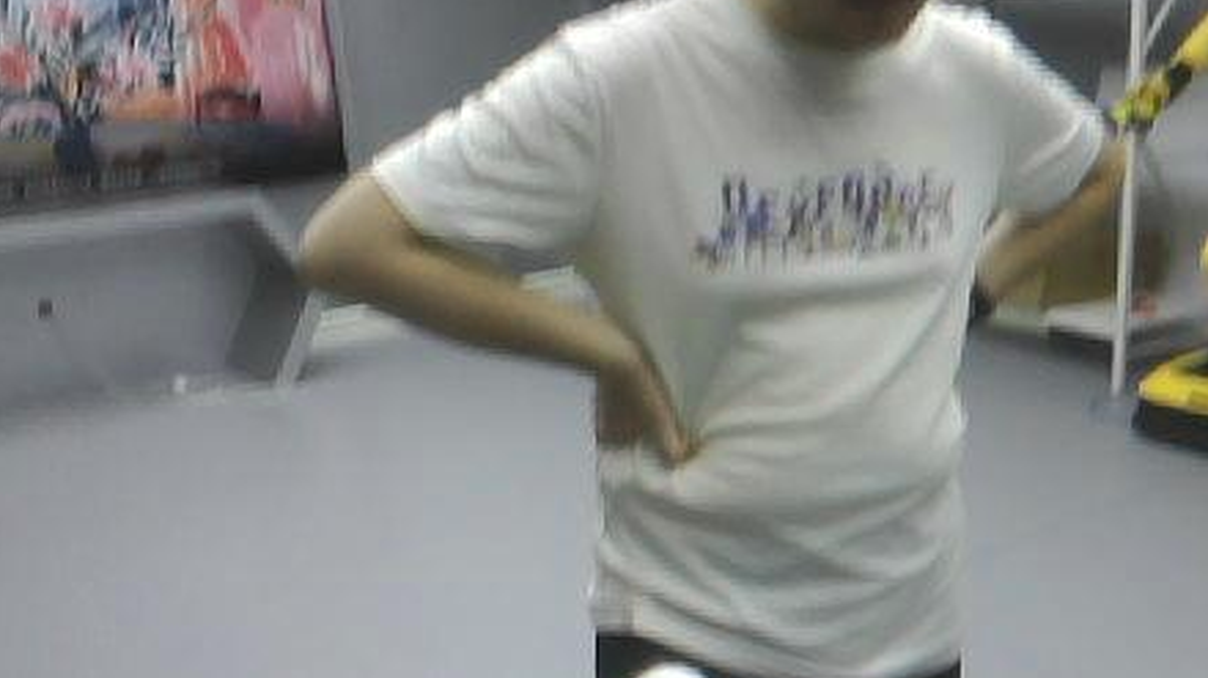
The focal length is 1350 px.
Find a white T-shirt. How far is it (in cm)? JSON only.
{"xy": [770, 201], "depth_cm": 106.5}
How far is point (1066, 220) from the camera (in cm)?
124.6
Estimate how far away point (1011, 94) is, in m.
1.144
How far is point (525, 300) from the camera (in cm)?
108.0
